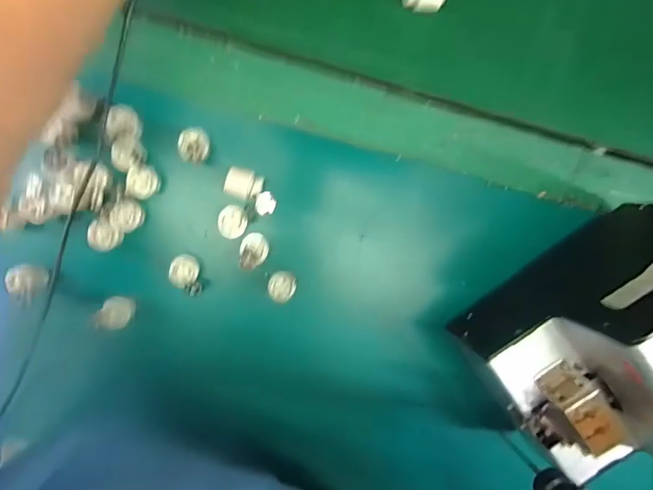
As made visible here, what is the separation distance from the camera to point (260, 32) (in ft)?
1.167

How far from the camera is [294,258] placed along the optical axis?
46.2cm

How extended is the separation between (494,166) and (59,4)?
31.9 cm

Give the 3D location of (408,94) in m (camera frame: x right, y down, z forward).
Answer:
(0.065, -0.121, 0.354)

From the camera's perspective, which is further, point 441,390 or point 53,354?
point 441,390

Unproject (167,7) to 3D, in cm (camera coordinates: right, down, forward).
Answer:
(-12.3, -18.3, 32.9)

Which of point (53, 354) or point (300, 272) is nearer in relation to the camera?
point (53, 354)

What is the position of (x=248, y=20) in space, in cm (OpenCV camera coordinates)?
(-6.4, -18.3, 35.1)

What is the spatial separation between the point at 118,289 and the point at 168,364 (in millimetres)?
87

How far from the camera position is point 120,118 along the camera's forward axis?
299 millimetres

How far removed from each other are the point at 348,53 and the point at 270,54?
70 mm

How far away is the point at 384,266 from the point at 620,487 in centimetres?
34.2

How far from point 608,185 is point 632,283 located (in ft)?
0.483

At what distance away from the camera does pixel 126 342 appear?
365 mm

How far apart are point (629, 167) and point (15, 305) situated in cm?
50.4

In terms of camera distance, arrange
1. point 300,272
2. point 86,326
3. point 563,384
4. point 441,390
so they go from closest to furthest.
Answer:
point 563,384, point 86,326, point 441,390, point 300,272

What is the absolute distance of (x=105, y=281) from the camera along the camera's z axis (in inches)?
13.86

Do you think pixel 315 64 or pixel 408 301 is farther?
pixel 408 301

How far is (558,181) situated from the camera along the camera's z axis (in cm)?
36.9

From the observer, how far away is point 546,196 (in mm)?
374

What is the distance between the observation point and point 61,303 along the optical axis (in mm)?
321

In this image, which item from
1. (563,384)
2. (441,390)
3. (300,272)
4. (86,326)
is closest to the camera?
(563,384)

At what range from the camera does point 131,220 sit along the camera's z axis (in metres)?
0.311
